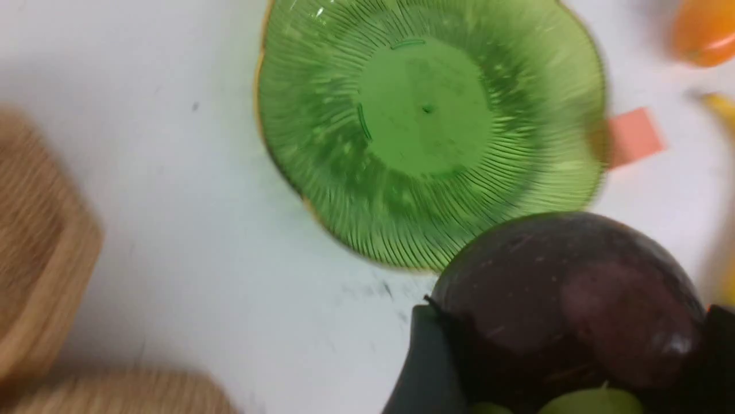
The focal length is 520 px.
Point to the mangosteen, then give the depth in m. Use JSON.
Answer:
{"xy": [568, 305], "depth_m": 0.099}

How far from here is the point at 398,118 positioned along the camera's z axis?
37.9cm

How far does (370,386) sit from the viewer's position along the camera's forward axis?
33.2cm

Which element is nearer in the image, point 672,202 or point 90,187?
point 90,187

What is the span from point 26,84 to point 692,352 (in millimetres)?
382

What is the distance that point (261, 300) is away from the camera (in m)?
0.332

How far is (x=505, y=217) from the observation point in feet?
1.185

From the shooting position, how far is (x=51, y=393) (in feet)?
0.678

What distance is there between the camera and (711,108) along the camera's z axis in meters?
0.440

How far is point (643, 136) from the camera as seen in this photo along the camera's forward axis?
0.376 metres

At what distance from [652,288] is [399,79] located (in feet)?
1.019

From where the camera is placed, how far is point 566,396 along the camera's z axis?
9.5 centimetres

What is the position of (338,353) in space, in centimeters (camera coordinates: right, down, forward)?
(-2.0, 9.0, 33.3)

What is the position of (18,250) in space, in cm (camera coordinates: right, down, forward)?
(-16.7, 1.8, 24.7)

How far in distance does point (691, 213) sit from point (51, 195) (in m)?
0.438

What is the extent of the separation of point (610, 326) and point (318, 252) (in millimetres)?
261

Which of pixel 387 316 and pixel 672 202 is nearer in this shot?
pixel 387 316

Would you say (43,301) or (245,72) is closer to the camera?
(43,301)
